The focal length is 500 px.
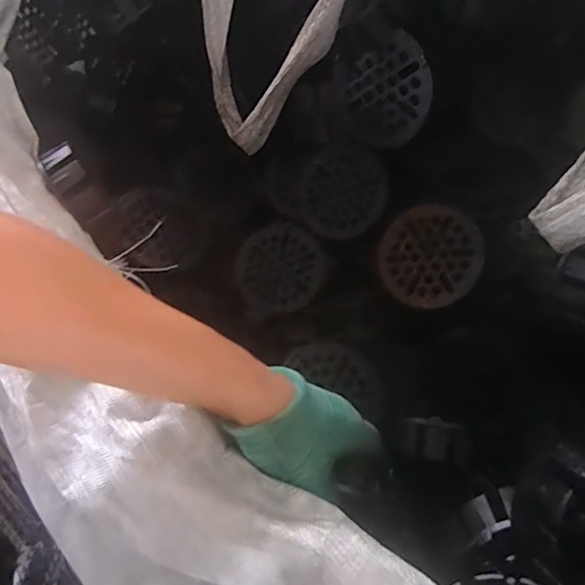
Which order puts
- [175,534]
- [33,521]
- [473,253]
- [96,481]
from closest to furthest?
[175,534] → [96,481] → [473,253] → [33,521]

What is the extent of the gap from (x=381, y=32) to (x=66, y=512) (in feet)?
1.936

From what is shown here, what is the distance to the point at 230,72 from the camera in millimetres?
734

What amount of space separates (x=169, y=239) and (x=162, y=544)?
0.458 metres

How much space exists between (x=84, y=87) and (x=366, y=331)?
625 mm

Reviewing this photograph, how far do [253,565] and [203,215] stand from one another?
1.768 ft

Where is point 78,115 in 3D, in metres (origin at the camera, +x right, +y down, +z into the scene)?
(-0.355, -0.295, 0.834)

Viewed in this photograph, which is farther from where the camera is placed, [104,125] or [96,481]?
[104,125]

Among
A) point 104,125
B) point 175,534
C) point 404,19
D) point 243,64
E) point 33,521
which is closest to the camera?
point 175,534

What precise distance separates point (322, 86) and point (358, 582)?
2.016ft

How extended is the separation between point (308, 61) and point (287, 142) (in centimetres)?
20.2

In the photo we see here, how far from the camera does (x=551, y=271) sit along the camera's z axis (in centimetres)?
56.5

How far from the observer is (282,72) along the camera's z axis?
55.9cm

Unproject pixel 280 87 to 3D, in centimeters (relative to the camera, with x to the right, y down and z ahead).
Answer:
(-1.4, -23.6, 57.7)

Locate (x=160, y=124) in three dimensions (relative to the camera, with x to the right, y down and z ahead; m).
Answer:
(-0.223, -0.284, 0.846)

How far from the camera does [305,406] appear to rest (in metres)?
0.347

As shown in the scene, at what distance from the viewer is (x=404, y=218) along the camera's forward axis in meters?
0.668

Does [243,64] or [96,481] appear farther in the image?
[243,64]

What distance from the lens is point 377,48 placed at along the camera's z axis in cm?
57.2

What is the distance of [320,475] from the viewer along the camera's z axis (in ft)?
1.192

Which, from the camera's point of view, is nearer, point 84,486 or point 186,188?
point 84,486

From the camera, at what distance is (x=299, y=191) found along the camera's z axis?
2.456 feet

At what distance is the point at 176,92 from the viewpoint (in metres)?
0.833
